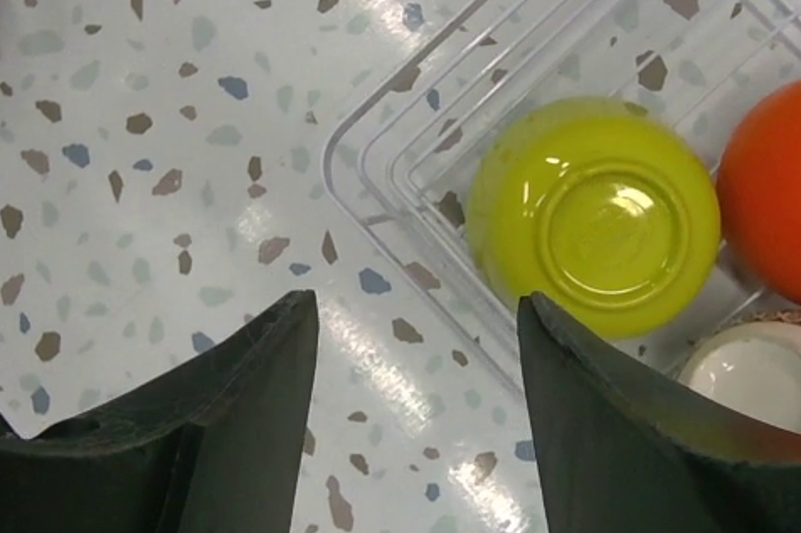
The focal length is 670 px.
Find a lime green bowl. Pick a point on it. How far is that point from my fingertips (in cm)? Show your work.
Where the fingertips would meet: pixel (414, 307), depth ≈ 14.9 cm
Lime green bowl: pixel (593, 207), depth ≈ 26.1 cm
Ahead = object depth − fingertip depth = 26.1 − 14.9 = 11.2 cm
Right of the fingertips ≈ 6.9 cm
Down from the fingertips ≈ -2.6 cm
Distance = √(ahead² + right² + down²) = √(11.2² + 6.9² + (-2.6)²) = 13.4 cm
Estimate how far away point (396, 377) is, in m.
0.359
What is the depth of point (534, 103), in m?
0.352
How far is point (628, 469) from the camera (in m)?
0.074
